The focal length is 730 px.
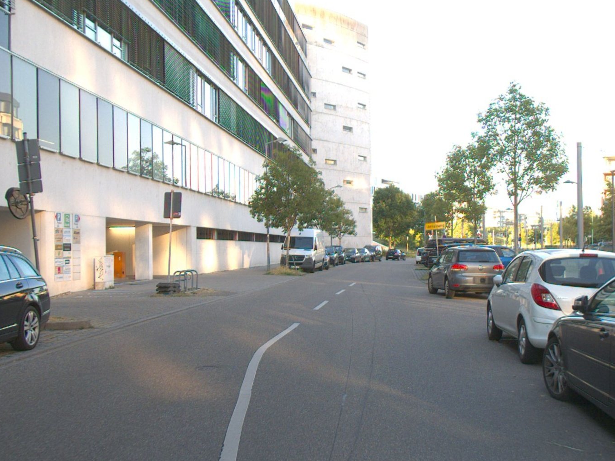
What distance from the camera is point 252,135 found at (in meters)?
50.9

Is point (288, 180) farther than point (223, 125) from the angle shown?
No

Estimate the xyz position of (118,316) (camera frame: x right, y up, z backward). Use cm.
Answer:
(-405, -176, -1580)

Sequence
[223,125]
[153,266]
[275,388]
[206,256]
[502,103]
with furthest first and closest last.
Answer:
[223,125]
[206,256]
[153,266]
[502,103]
[275,388]

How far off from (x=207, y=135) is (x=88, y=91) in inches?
589

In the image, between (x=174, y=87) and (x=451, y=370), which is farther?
(x=174, y=87)

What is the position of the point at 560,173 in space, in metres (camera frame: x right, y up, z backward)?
(8.95, 1.92, -25.81)

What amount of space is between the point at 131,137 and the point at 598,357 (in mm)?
24135

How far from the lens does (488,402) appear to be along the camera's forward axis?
7.37 meters

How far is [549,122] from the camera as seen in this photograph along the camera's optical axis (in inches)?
1043

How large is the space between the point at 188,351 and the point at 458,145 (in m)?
29.7

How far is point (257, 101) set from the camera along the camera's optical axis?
5228 centimetres

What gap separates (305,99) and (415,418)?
73929mm

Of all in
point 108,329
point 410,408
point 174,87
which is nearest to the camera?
point 410,408

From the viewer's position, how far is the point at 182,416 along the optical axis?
6.78m

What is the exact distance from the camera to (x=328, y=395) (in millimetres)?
7661

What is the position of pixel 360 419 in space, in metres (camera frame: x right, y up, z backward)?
(0.47, -1.63, -6.59)

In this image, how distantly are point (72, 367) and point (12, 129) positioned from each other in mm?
12383

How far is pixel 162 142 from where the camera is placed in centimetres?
3194

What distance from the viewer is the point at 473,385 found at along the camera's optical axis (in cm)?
831

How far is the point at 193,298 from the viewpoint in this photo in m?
21.1

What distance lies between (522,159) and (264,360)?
19932 mm
